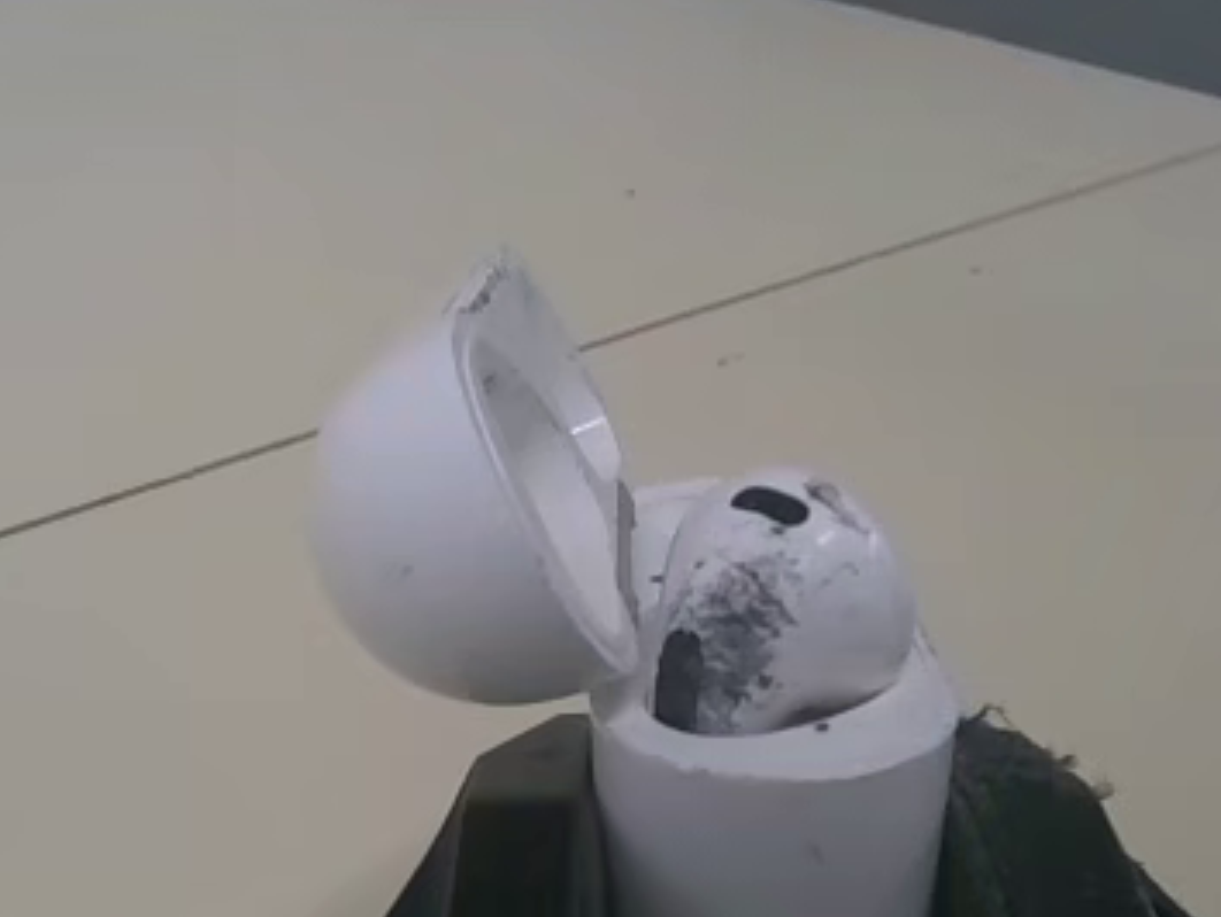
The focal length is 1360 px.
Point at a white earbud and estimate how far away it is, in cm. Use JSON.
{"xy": [784, 601], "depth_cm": 7.0}
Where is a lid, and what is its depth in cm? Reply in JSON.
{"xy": [470, 498], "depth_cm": 6.6}
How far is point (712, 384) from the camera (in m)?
0.296
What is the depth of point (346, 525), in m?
0.069
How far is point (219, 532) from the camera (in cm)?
23.4
